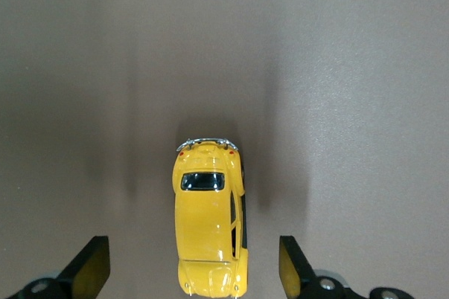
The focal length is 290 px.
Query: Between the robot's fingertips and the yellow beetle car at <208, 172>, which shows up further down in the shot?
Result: the robot's fingertips
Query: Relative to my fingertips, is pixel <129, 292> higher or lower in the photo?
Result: lower
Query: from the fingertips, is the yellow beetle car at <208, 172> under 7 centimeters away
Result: yes
